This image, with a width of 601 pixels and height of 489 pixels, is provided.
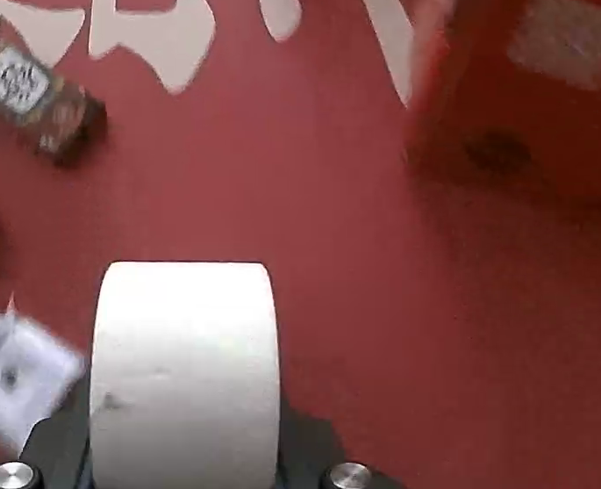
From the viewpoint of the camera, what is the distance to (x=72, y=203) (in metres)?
0.158

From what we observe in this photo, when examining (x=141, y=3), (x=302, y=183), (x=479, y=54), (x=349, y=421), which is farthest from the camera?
(x=141, y=3)

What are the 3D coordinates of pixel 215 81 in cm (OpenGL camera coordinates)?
(-2.7, 5.5, -17.4)

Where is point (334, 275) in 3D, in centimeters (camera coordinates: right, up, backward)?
(1.0, -0.9, -15.5)

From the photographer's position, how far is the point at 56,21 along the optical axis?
181 mm

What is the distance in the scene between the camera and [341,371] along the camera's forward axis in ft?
0.480

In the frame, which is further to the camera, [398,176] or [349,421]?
[398,176]

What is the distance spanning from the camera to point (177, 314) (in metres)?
0.083

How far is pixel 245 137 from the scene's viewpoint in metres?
0.167

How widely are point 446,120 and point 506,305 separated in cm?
5.8

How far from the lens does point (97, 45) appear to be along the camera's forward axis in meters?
0.177

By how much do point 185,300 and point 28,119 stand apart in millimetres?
105

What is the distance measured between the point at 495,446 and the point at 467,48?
10.5cm

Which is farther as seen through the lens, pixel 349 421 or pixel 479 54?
pixel 349 421

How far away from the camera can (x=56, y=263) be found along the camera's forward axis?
151mm

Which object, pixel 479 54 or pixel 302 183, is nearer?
pixel 479 54

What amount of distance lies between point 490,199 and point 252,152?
7.7 cm

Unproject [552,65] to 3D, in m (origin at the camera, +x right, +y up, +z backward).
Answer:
(0.056, 0.037, -0.104)

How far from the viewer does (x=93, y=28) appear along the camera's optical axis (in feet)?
0.592

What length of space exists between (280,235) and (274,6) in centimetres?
8.9

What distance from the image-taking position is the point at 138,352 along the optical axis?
78 mm

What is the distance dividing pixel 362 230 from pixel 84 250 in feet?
0.273

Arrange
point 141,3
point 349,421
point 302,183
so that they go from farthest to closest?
1. point 141,3
2. point 302,183
3. point 349,421
